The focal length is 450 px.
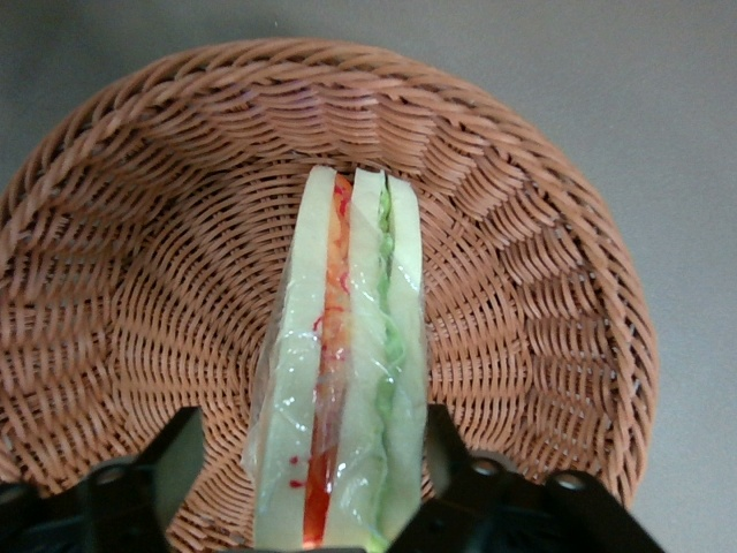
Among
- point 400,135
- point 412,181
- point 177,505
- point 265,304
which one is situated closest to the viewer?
point 177,505

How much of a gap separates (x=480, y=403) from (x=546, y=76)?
160 mm

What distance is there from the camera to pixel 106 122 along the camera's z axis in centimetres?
16.5

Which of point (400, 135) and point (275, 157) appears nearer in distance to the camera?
point (400, 135)

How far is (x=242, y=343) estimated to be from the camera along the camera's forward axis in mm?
228

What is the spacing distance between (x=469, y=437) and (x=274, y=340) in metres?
0.13

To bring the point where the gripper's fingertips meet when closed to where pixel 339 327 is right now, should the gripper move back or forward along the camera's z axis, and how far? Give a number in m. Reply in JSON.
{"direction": "back", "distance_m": 0.020}

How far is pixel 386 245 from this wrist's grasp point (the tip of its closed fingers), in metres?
0.07

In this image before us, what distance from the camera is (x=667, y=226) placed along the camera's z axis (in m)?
0.22

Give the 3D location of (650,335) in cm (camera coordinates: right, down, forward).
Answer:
(10.8, 2.1, 17.2)

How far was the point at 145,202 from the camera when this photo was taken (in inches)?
8.13

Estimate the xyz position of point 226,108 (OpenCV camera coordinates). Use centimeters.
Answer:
(-5.7, -6.8, 17.5)

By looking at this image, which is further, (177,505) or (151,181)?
(151,181)

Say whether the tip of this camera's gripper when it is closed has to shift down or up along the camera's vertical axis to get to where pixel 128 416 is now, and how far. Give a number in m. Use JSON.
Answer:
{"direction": "down", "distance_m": 0.021}

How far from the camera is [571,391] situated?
0.20 metres

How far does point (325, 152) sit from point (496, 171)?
7.7 cm

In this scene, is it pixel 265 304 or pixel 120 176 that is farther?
pixel 265 304

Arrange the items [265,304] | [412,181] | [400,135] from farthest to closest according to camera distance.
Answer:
[265,304], [412,181], [400,135]

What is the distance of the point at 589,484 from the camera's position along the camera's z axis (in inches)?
4.19

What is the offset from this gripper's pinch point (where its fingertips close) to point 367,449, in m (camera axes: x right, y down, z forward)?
(0.011, -0.006, -0.039)

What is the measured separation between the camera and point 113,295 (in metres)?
0.23

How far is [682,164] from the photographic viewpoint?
0.21 m

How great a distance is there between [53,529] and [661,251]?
255mm

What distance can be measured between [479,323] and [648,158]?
0.369 feet

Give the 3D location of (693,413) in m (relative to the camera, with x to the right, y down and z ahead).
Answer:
(0.170, 0.069, 0.235)

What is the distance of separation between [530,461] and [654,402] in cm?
6.8

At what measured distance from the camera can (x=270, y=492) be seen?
0.377 feet
